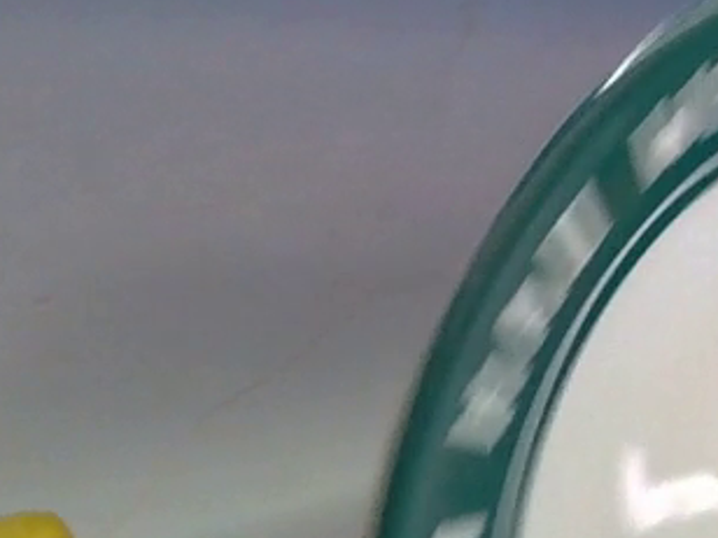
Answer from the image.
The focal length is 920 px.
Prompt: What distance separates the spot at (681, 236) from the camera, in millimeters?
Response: Looks like 121 millimeters.

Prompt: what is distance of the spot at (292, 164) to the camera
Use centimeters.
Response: Estimated at 23.3 centimeters.

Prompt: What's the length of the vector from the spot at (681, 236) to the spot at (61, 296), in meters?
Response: Roughly 0.135 meters in a straight line.

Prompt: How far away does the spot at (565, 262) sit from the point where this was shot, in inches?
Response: The spot at (565, 262) sits about 4.1 inches away.

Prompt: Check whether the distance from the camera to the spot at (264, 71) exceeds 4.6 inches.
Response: Yes.

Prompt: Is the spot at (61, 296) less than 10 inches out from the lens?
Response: Yes.

